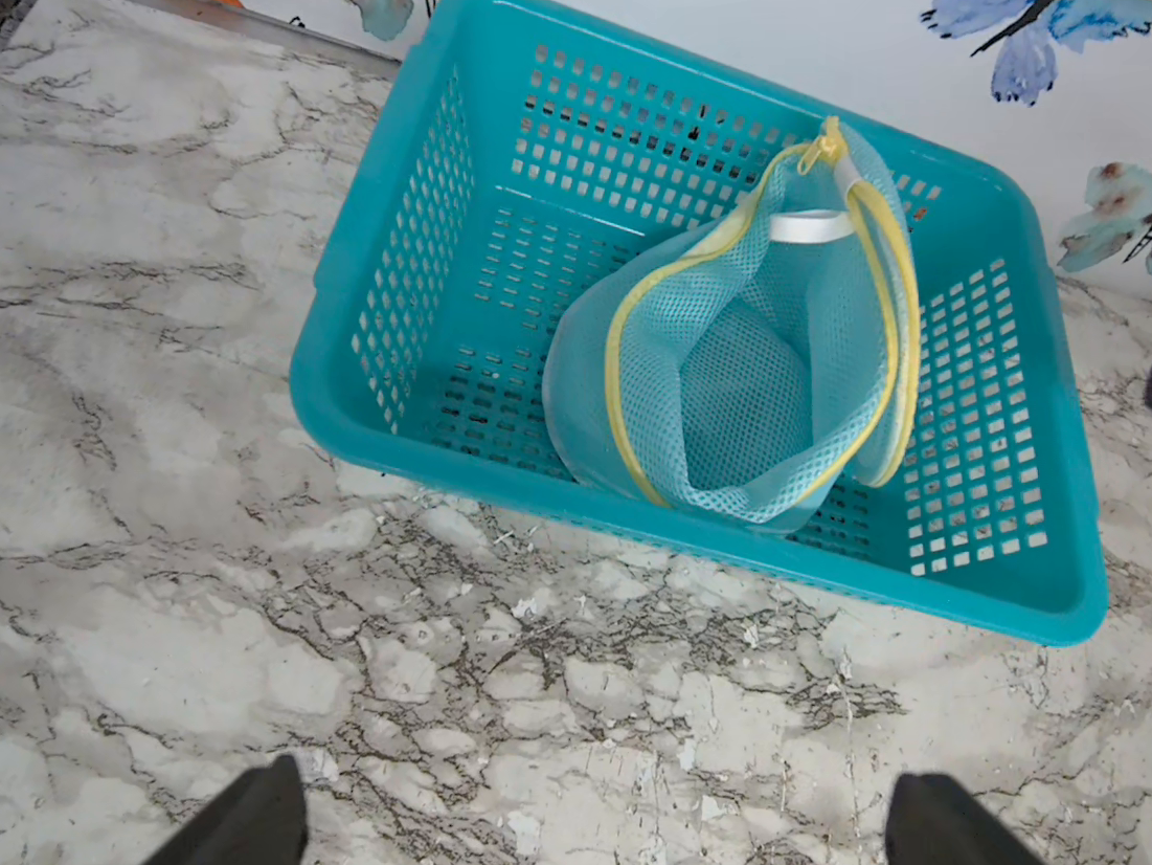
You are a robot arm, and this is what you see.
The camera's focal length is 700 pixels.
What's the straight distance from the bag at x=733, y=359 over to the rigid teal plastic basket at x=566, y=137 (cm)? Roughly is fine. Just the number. 16
